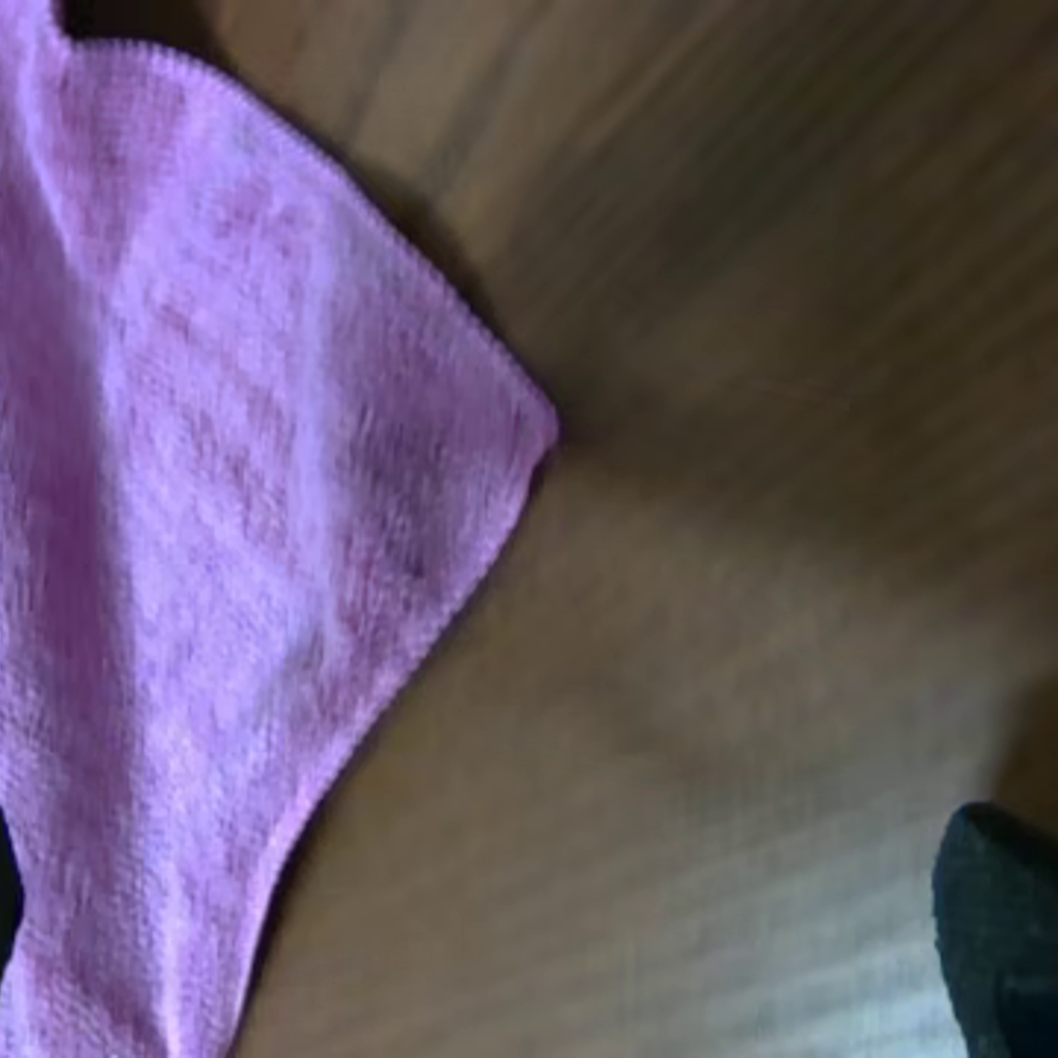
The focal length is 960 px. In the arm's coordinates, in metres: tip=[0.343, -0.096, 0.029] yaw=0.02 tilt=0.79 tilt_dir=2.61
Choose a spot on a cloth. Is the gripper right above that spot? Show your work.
Cloth: at (168, 436)
Going straight down, the gripper lands at: (662, 782)
Gap right in the image ≈ -0.110 m
Gap up in the image ≈ 0.047 m
Image right, in the arm's axes = (cos(yaw), sin(yaw)) = (cos(0.02), sin(0.02)) = (1.000, 0.020)
Image up, in the arm's axes = (-sin(yaw), cos(yaw)) = (-0.020, 1.000)
Move = gap right * image right + gap up * image up = -0.110 * (1.000, 0.020) + 0.047 * (-0.020, 1.000) = (-0.111, 0.045) m
Target = tip + move = (0.343, -0.096) + (-0.111, 0.045) = (0.232, -0.051) m
Length of the move = sqrt((-0.111)^2 + 0.045^2) = 0.120 m
Lined up (within 0.02 m)? 0.120 >= 0.02, so no
